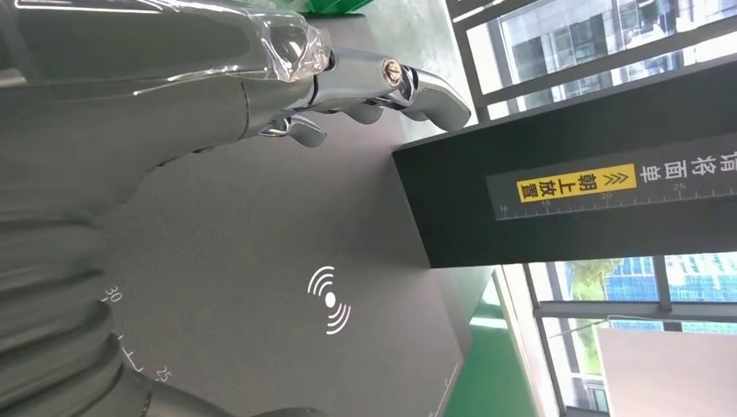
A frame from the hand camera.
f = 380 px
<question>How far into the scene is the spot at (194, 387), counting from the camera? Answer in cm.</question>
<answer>Approx. 17.8 cm.</answer>
